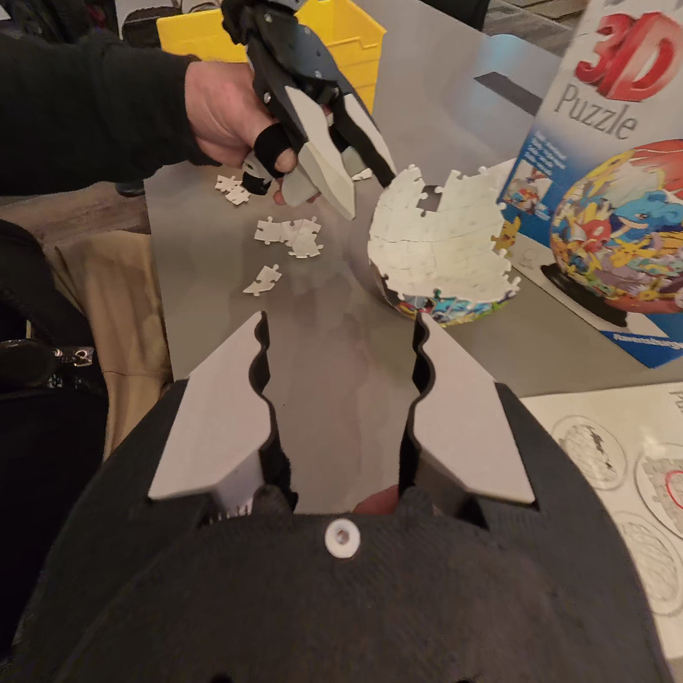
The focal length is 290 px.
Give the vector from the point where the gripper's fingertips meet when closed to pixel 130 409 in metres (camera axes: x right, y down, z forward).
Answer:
(-0.195, 0.078, 0.111)

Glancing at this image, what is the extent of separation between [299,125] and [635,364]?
32.5 cm

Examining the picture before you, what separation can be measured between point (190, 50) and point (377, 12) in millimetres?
542

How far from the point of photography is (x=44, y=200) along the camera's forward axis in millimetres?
1572

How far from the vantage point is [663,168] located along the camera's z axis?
0.174 m

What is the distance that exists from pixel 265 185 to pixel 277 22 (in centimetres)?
11.7

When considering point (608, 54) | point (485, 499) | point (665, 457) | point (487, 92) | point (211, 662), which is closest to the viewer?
point (211, 662)

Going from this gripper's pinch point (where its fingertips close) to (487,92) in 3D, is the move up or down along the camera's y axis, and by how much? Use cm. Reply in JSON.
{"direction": "up", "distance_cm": 40.6}

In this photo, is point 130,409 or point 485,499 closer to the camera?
point 485,499

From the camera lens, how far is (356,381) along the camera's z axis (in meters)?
0.248

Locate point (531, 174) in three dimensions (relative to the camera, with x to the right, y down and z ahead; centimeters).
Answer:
(15.8, -13.9, 23.9)

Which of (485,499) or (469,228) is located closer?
(485,499)

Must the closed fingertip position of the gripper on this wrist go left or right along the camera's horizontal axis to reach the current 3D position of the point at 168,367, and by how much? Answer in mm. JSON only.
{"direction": "left", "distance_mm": 182}

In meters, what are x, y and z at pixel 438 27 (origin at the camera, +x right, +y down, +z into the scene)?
(0.216, -0.699, 0.638)

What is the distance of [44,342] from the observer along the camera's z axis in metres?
0.210

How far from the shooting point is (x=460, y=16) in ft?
2.924

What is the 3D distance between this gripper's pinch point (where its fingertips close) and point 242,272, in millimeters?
205

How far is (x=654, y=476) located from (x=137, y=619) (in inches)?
11.86

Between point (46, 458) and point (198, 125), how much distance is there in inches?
10.68

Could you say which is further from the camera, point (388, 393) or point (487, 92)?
point (487, 92)

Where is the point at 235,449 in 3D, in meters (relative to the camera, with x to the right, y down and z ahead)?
(-0.025, 0.026, 0.069)

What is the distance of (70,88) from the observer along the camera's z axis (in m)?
0.220

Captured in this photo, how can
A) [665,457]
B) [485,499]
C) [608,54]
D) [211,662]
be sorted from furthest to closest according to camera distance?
[665,457], [608,54], [485,499], [211,662]

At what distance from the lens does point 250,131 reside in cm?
21.1

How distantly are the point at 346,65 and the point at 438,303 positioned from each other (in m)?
0.385

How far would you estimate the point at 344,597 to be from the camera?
0.141 feet

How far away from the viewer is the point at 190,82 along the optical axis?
0.219m
